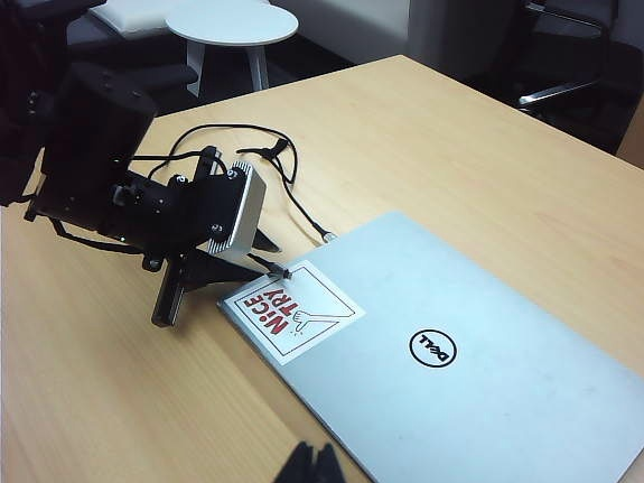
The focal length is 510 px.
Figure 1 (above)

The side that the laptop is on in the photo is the right.
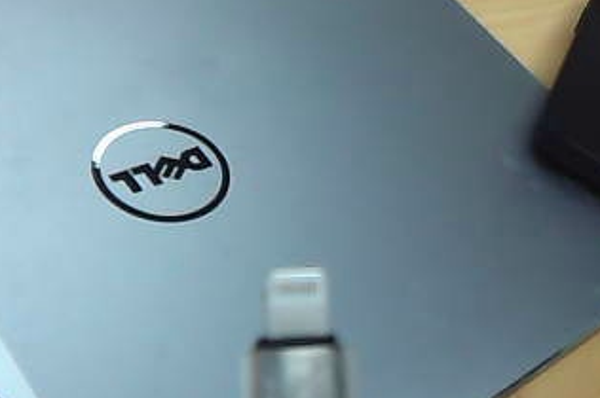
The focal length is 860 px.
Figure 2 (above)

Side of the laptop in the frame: left.
